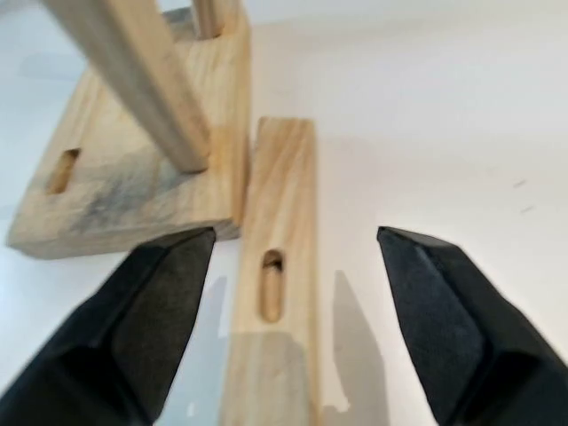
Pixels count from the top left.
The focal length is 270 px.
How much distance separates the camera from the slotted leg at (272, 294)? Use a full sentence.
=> Measured from the camera, the slotted leg at (272, 294) is 11.5 cm away.
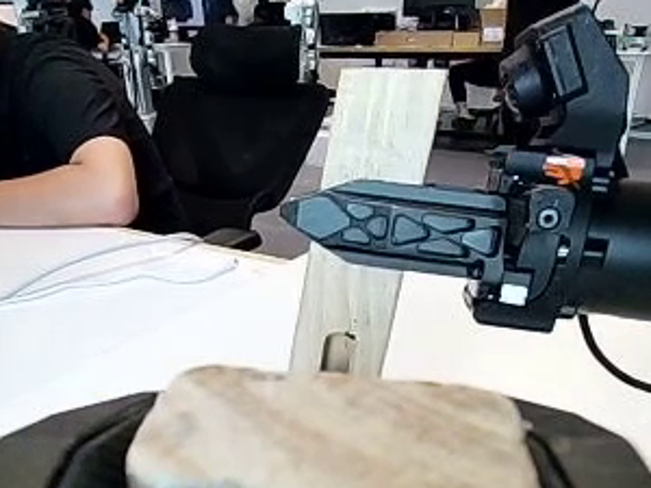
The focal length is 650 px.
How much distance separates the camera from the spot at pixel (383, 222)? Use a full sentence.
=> Measured from the camera, the spot at pixel (383, 222) is 22.9 cm away.
